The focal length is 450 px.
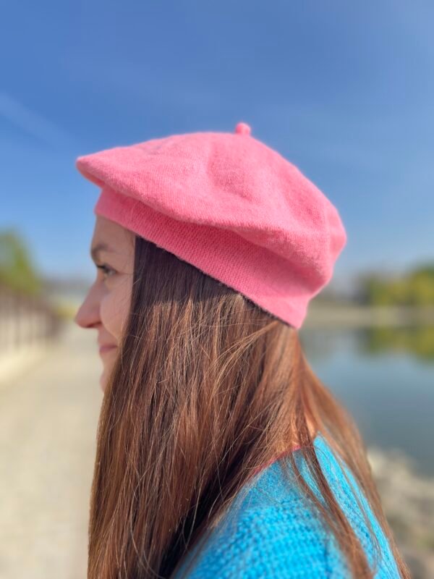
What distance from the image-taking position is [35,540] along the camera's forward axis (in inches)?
154

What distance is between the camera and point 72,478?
5359 mm

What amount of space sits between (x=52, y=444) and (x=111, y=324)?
20.1 ft

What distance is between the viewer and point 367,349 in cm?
3631

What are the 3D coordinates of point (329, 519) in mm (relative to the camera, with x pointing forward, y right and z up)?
(886, 222, -454)

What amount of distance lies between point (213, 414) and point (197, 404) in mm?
50

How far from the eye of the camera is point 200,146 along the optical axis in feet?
4.25

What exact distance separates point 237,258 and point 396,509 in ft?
26.0

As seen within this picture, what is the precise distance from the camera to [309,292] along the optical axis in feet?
4.87

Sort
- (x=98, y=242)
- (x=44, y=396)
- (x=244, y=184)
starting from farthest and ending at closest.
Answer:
(x=44, y=396) > (x=98, y=242) > (x=244, y=184)

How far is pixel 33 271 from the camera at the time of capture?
47.6 m

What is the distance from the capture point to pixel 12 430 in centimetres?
728

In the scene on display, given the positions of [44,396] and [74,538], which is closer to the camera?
[74,538]

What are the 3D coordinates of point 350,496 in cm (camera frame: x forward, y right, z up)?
(107, 32, -49)

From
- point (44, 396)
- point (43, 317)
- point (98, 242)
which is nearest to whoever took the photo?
point (98, 242)

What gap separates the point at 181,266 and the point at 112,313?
11.5 inches

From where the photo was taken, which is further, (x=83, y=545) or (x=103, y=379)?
(x=83, y=545)

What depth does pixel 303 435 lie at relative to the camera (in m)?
1.19

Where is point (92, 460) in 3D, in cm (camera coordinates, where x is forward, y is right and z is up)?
(596, -165, -227)

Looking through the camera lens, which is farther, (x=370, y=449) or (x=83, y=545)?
(x=370, y=449)

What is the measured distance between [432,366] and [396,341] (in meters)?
17.2

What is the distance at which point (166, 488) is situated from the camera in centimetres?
109

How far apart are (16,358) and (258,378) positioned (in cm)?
1488
